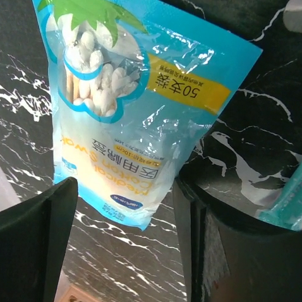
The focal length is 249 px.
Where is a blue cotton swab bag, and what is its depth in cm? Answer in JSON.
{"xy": [132, 107], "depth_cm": 10.7}
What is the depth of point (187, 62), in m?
0.086
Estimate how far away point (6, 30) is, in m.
0.148
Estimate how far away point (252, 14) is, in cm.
8.0
